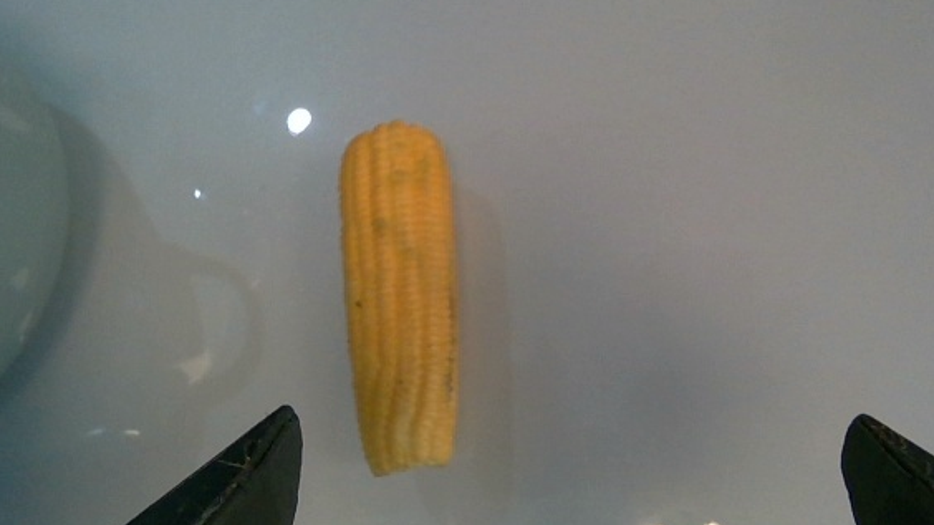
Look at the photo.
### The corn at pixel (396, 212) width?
4.7cm.

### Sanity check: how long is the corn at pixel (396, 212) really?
14.7cm.

